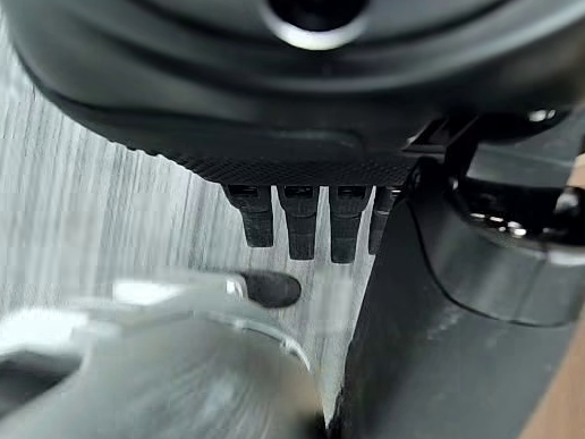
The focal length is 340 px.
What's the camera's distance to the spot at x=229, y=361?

10.4cm

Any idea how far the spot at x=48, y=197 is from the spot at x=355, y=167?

63.0cm

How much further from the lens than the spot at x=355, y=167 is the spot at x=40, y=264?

49.3cm

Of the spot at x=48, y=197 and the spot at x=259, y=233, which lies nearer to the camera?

The spot at x=259, y=233

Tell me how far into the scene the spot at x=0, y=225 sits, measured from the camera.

56.4cm

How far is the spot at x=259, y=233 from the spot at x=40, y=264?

54.4cm

